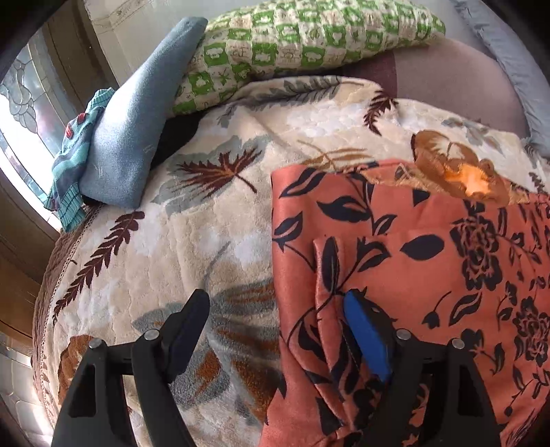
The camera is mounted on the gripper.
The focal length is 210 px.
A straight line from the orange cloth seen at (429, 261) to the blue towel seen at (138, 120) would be 34.7 centimetres long.
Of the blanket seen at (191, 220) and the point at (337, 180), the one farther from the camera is the blanket seen at (191, 220).
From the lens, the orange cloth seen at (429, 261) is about 11.1 centimetres away.
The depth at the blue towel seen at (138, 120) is 20.7 centimetres.
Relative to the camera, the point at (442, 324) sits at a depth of 9.3 centimetres.
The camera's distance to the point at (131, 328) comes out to 14.1 centimetres.
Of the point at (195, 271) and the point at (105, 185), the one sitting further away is the point at (105, 185).
